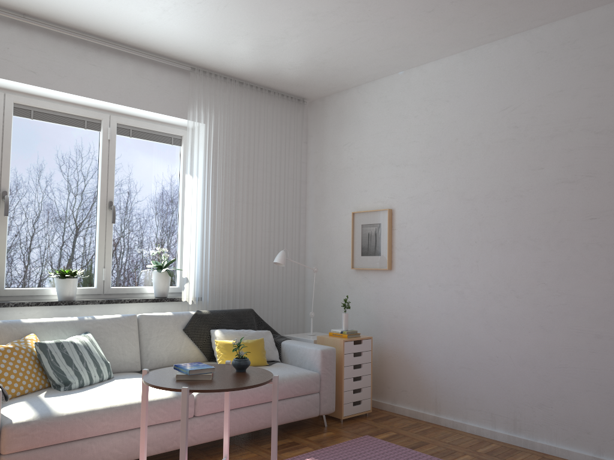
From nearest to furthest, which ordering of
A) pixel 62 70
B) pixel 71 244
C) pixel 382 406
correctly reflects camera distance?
pixel 62 70 < pixel 71 244 < pixel 382 406

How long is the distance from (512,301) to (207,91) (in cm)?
299

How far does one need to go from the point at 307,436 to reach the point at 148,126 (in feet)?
9.28

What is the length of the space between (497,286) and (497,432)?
1.04 meters

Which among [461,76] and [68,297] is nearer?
[68,297]

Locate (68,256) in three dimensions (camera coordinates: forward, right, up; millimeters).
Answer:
(4092, -1839, -129)

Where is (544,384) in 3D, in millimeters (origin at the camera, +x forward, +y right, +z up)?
(3559, 1587, -971)

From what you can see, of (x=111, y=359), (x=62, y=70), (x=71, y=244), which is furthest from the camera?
(x=71, y=244)

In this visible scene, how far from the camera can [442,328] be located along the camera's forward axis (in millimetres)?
4162

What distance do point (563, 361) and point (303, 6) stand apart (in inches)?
113

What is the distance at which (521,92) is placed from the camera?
377cm

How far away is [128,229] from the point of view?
4.42m

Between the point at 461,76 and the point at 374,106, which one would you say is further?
the point at 374,106

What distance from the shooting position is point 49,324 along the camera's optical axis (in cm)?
343

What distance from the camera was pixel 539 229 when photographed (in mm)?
3631

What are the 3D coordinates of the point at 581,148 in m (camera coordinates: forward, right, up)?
(3.45, 1.79, 0.59)

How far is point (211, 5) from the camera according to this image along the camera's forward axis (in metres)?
3.47

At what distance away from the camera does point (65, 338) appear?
3455 mm

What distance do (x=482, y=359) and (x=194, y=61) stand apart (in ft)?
10.8

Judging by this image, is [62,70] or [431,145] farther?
[431,145]

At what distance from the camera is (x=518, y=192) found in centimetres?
376

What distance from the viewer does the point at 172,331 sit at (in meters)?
3.97

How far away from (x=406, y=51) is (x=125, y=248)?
9.10 ft
